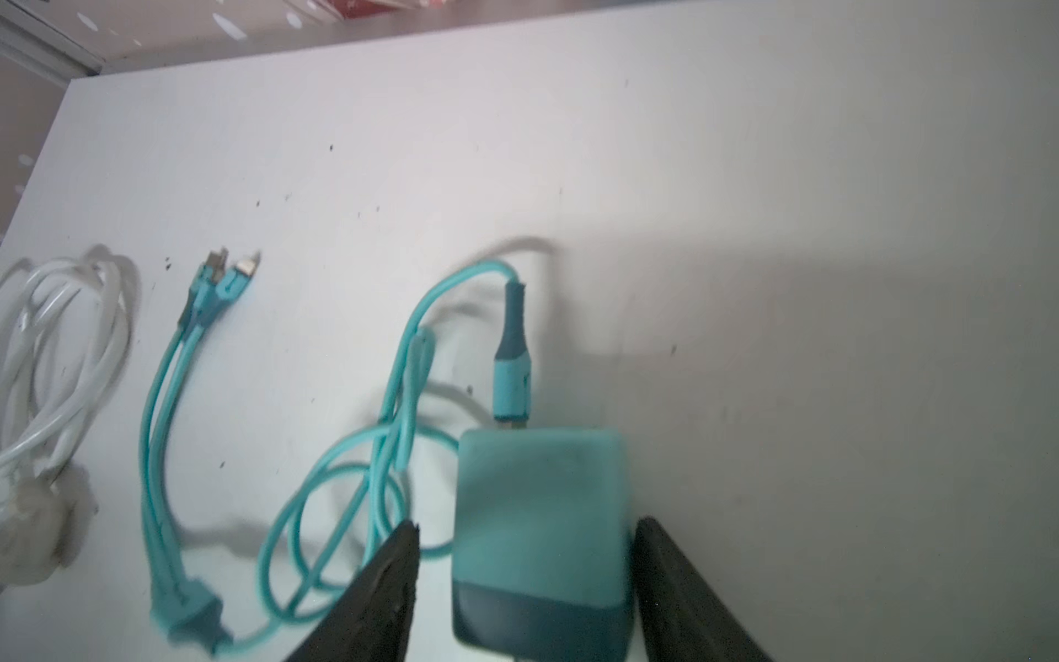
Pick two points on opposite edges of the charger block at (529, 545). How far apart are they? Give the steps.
Physical span ≈ 4.0 cm
Endpoints: (453, 547), (630, 544)
Span in pixels = sqrt((630 - 453)^2 + (547 - 544)^2) = 177 px
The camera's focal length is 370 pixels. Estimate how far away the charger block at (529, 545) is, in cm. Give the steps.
Depth = focal length * physical span / span in pixels = 370 * 4.0 / 177 = 8.4 cm
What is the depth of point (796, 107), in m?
0.105
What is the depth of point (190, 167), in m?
0.233
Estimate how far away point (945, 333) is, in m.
0.083
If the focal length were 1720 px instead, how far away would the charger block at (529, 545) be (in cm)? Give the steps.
Depth = focal length * physical span / span in pixels = 1720 * 4.0 / 177 = 38.9 cm
